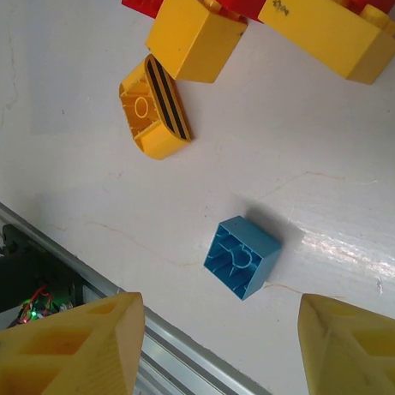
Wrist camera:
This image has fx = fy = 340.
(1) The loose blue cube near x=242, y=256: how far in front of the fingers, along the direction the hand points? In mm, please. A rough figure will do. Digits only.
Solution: 87
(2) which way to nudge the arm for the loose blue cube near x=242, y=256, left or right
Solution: right
